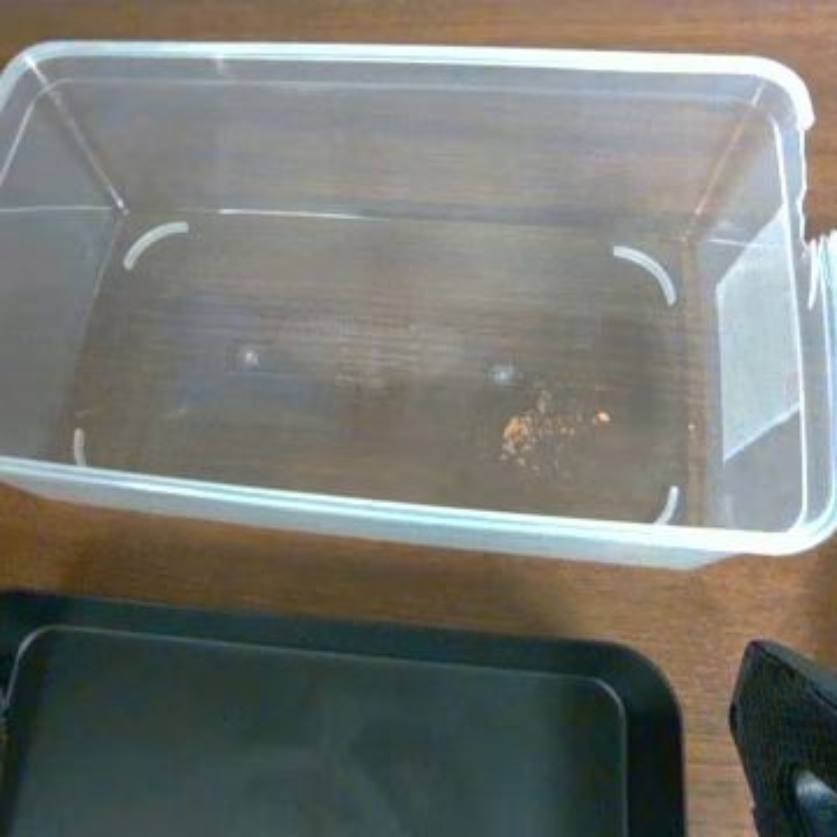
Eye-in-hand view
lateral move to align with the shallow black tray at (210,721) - Left: 7 centimeters
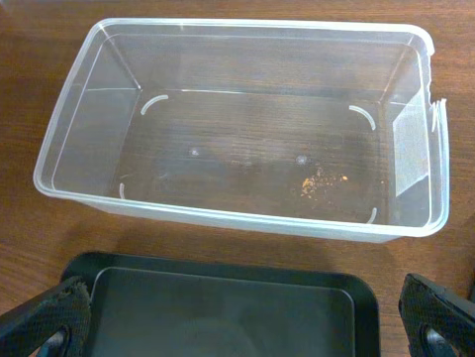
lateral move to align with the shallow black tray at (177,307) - Left: 7 centimeters
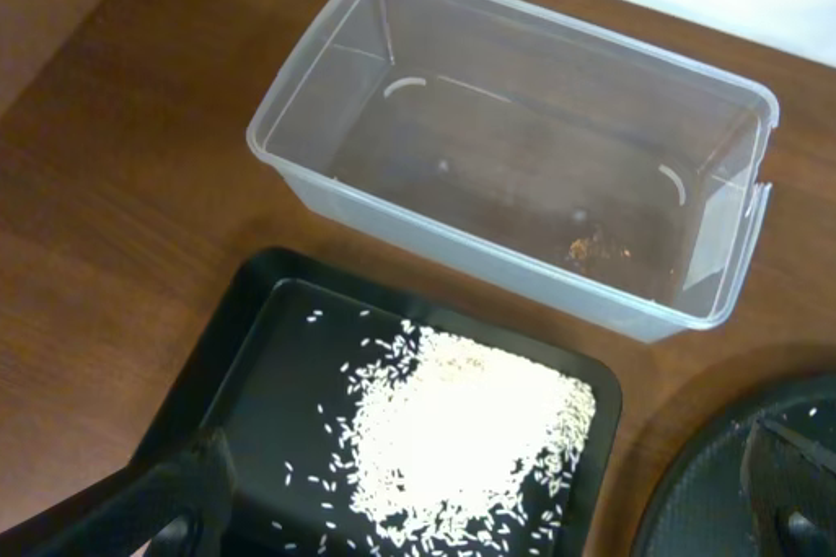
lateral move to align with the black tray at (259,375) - Left: 16 centimeters
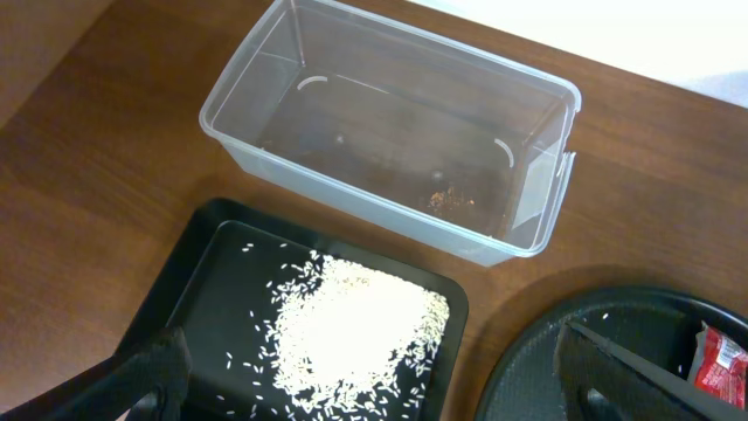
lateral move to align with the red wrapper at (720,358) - Right: 32 centimeters
